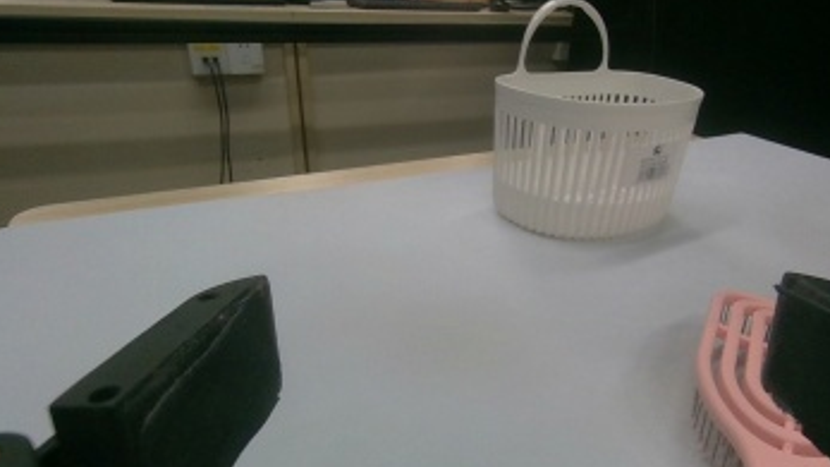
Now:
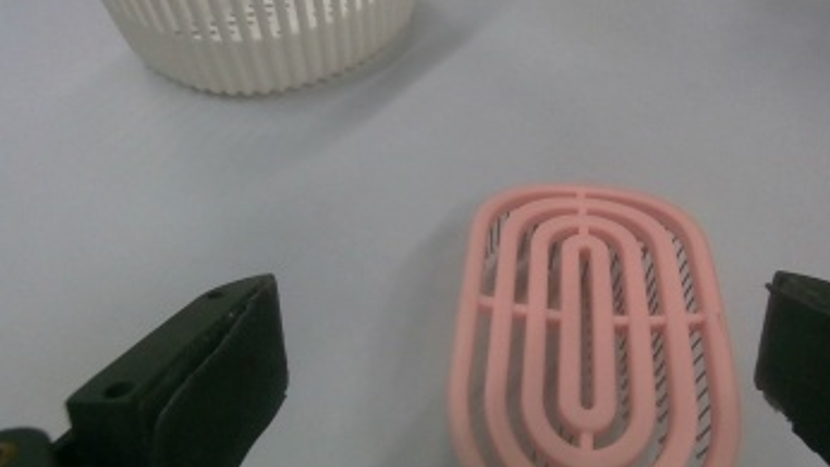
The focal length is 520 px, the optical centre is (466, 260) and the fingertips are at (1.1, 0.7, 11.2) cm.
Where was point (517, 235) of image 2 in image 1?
[742, 312]
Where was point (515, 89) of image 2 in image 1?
[738, 267]
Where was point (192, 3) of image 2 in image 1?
[541, 178]
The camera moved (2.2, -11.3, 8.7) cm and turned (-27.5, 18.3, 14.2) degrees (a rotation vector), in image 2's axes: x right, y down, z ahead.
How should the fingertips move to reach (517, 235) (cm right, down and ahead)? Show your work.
In image 1: (742, 312)
Lens distortion: small
Without the rotation = (742, 312) rotated by (27.5, -18.3, -14.2) degrees = (542, 11)
Disparity in y = 11 - 235 = -224 px
Pixels from centre = 11 - 260 = -249 px
Depth = (focal length * move down - pixels from centre * move ahead) / disparity = (520 * (-11.3) - (-249) * 8.7) / (-224) = (-5876 - (-2166.3)) / (-224) = -3709.7 / (-224) = 16.6 cm
Right of the camera = (x - centre x) * depth / focal length = (517 - 466) * 16.6 / 520 = 1.6 cm
Down from the camera = (y - centre y) * depth / focal length = (235 - 260) * 16.6 / 520 = -0.8 cm
From the fingertips = (right, down, depth) - fingertips = (1.6, -0.8, 16.6) - (1.1, 0.7, 11.2) = (0.5, -1.5, 5.4) cm
Would closing now pinch that exact spot? no
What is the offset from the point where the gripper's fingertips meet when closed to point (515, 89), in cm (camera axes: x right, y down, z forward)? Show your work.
In image 1: (738, 267)
Lens distortion: small
Without the rotation = (738, 267) rotated by (27.5, -18.3, -14.2) degrees = (534, -39)
Disparity in y = -39 - 89 = -128 px
Pixels from centre = -39 - 260 = -299 px
Depth = (focal length * move down - pixels from centre * move ahead) / disparity = (520 * (-11.3) - (-299) * 8.7) / (-128) = (-5876 - (-2601.3)) / (-128) = -3274.7 / (-128) = 25.6 cm
Right of the camera = (x - centre x) * depth / focal length = (515 - 466) * 25.6 / 520 = 2.4 cm
Down from the camera = (y - centre y) * depth / focal length = (89 - 260) * 25.6 / 520 = -8.4 cm
From the fingertips = (right, down, depth) - fingertips = (2.4, -8.4, 25.6) - (1.1, 0.7, 11.2) = (1.3, -9.1, 14.4) cm
Would closing now pinch that exact spot? no
